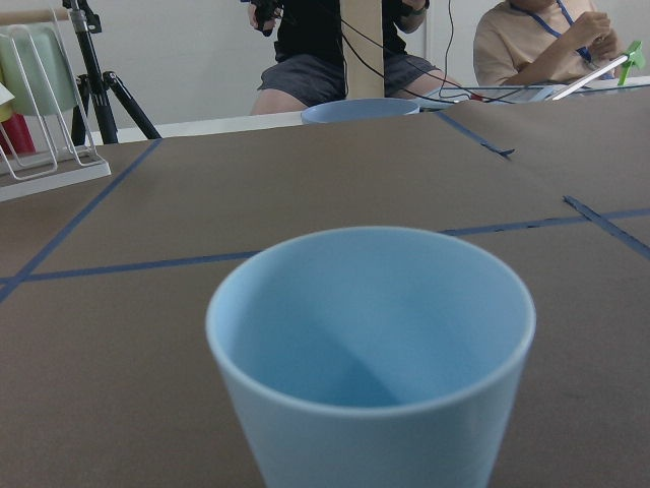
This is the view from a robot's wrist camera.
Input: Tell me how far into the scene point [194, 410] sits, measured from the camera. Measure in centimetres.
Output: Estimated at 20.2 cm.
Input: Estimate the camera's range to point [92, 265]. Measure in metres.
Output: Its depth is about 0.334 m.
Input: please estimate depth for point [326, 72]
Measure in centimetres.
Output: About 145.2 cm.
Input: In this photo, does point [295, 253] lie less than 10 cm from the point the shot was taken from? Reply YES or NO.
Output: NO
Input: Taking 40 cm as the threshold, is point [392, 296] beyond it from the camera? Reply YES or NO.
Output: NO
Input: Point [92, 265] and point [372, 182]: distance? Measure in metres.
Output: Approximately 0.245 m.
